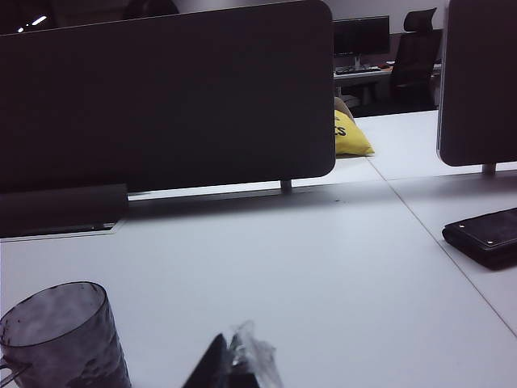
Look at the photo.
Vertical direction from the gripper axis to the cup in wrist view - down
the cup L-R distance from jaws - 131 millimetres to the left
the cup depth from viewpoint - 255 millimetres
